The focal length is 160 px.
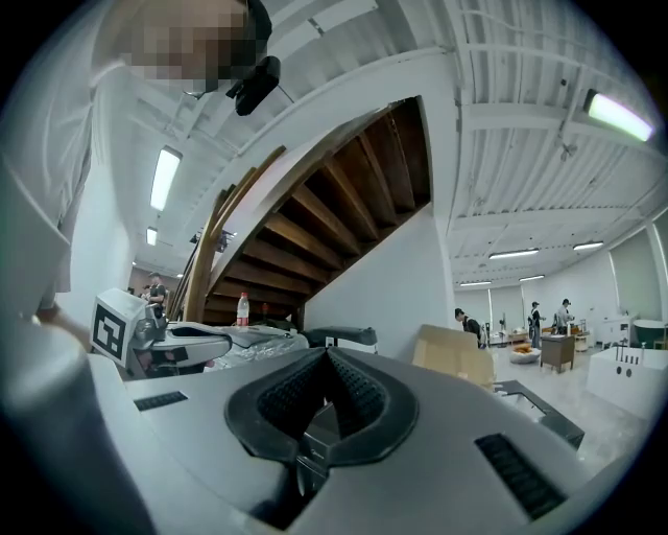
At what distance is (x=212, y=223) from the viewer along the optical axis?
1.282m

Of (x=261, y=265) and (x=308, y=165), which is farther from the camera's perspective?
(x=261, y=265)

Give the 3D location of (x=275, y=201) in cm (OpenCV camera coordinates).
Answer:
(-35.0, -42.2, 91.6)

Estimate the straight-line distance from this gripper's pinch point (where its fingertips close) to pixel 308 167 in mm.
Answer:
982

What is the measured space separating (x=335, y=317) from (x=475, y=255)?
355.2 centimetres

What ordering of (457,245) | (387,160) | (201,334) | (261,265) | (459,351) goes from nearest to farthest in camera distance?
(201,334) → (459,351) → (387,160) → (261,265) → (457,245)

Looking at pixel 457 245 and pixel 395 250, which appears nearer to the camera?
pixel 395 250

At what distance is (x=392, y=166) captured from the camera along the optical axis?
1.145m

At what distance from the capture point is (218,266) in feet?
3.792

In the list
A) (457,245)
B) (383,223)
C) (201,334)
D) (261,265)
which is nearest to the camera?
(201,334)

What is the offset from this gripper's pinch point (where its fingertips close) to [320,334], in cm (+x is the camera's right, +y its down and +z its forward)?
(-8.2, 55.0, 126.2)

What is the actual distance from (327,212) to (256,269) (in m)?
0.829

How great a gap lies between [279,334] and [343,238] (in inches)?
40.40

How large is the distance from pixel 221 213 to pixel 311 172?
3.381 ft

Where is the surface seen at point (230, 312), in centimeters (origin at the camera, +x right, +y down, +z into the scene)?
(-111.9, 49.5, 155.2)

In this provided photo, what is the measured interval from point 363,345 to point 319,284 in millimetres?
1011

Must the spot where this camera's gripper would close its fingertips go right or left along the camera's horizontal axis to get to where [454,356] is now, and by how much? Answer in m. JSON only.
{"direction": "right", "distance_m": 0.844}

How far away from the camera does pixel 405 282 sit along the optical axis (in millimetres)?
1628

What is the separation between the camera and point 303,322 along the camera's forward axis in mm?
2160

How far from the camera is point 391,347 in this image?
153.5 centimetres

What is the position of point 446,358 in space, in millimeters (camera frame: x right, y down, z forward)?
(774, 607, 835)

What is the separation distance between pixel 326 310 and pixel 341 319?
0.239 meters

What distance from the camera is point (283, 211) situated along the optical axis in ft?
3.686

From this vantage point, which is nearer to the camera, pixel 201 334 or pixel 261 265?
pixel 201 334

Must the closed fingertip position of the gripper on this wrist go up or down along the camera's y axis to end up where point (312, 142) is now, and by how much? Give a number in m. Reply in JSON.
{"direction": "up", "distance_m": 0.913}

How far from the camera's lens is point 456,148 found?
2.696 feet

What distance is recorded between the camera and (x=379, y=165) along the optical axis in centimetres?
115.3
